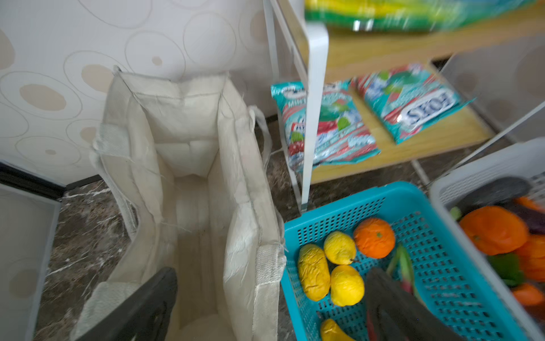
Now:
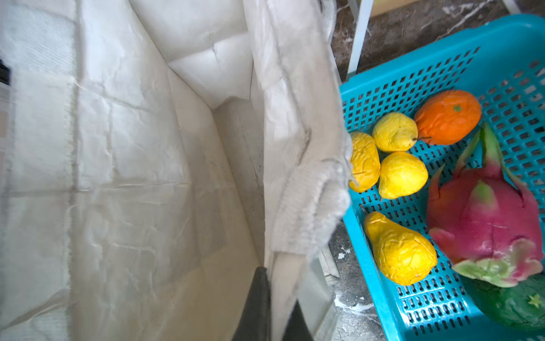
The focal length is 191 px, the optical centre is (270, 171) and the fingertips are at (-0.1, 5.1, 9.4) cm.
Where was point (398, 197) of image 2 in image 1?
[345, 305]
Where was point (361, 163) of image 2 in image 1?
[314, 277]
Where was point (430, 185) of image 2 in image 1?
[367, 296]
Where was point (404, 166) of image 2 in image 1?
[346, 281]
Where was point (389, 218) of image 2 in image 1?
[339, 326]
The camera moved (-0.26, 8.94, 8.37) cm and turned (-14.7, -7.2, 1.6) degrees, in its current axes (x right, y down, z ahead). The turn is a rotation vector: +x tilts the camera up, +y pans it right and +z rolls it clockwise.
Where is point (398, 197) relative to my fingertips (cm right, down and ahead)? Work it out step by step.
Same point in image 1: (345, 305)
Lens distortion: small, but non-square pixels can throw off triangulation
Estimated depth: about 26.9 cm
Right of the camera: about 18.2 cm
Down from the camera: about 3.4 cm
Offset = (right, down, depth) - fingertips = (18.2, 3.4, 26.9) - (-0.1, 5.1, 9.4) = (18.3, -1.7, 17.5) cm
Between the fingers? no
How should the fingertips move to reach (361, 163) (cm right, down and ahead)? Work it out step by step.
Same point in image 1: (314, 277)
Lens distortion: small, but non-square pixels can throw off triangulation
Estimated depth: about 26.2 cm
Right of the camera = (x - centre x) * depth / focal length = (361 - 270) * 26.2 / 191 = 12.5 cm
Down from the camera = (y - centre y) * depth / focal length = (163 - 171) * 26.2 / 191 = -1.1 cm
Offset = (right, down, depth) - fingertips = (12.5, -1.1, 26.2) - (-0.1, 5.1, 9.4) = (12.6, -6.2, 16.8) cm
Between the fingers? no
